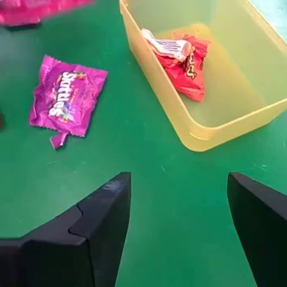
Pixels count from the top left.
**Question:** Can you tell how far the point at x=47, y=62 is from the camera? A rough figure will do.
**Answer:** 287 millimeters

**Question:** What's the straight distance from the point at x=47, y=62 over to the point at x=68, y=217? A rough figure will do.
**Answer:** 256 millimeters

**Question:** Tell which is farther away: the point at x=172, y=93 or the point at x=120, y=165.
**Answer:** The point at x=120, y=165

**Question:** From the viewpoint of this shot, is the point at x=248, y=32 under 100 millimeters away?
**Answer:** No

